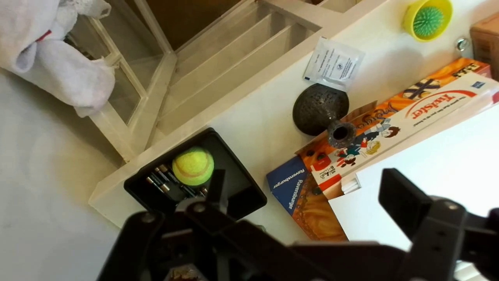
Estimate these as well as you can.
Prompt: Would the yellow cup at x=413, y=19 have a bigger row number than the yellow-green tennis ball at x=193, y=166 in an image array where row 0 is the top?
A: yes
B: no
Response: B

Prompt: Which side of the yellow cup at x=413, y=19, right or left as the camera sees it, would you poke so that it slides farther from the yellow-green tennis ball at x=193, y=166?
A: right
B: left
Response: B

Prompt: After a quarter turn clockwise of the image, which of the dark candlestick at x=322, y=109 or the yellow-green tennis ball at x=193, y=166 lies closer to the left edge?
A: the dark candlestick
B: the yellow-green tennis ball
Response: B

Prompt: If the picture were rotated 270 degrees clockwise, would the yellow cup at x=413, y=19 appear below or above the white packet at x=334, y=64?
A: below
B: above
Response: B

